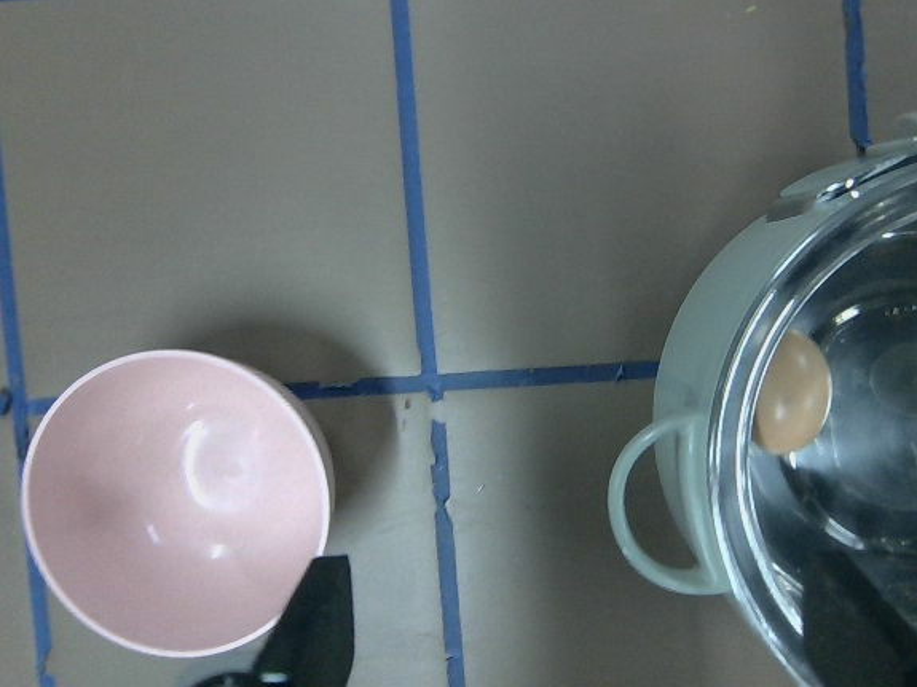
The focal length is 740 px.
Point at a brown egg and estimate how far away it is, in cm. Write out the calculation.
Location: (791, 407)
Edges: (776, 453), (813, 343)
Span in pixels = √((813 − 776)² + (453 − 343)²) = 116 px
True span ≈ 5.2 cm
Distance = focal length × true span / span in pixels = 740 × 5.2 / 116 = 33.2 cm
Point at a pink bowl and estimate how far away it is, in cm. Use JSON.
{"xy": [179, 480], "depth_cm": 41.1}
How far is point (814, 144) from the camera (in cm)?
40.1
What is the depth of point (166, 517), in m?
0.409
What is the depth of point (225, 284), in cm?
41.7
